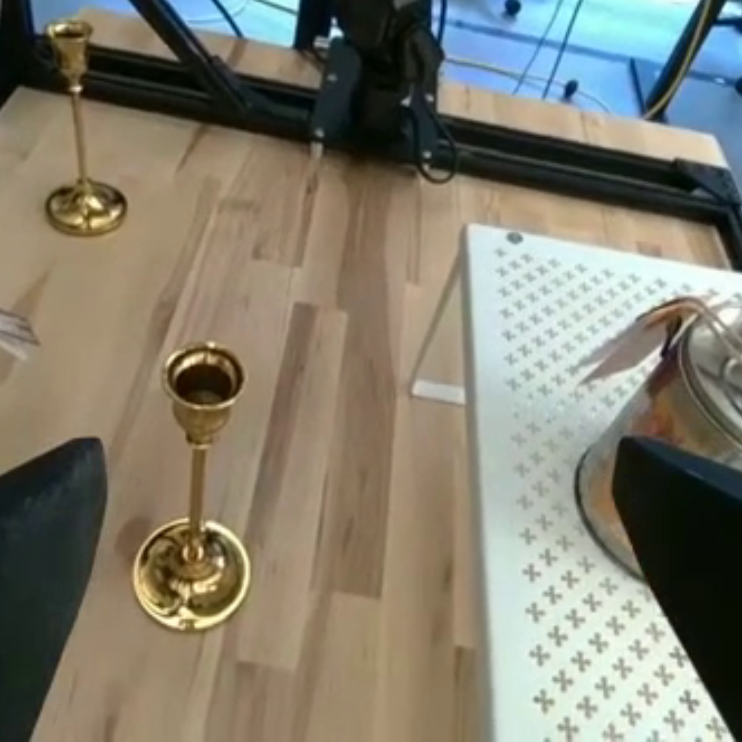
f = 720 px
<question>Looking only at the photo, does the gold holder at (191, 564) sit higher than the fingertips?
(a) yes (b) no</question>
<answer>b</answer>
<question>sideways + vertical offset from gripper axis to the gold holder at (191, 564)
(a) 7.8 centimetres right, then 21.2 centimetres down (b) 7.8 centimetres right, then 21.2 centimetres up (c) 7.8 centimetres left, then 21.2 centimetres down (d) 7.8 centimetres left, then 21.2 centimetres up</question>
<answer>c</answer>
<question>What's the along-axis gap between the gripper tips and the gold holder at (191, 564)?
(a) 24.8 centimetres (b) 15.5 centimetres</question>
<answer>a</answer>
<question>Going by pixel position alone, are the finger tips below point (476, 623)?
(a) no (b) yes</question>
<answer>a</answer>
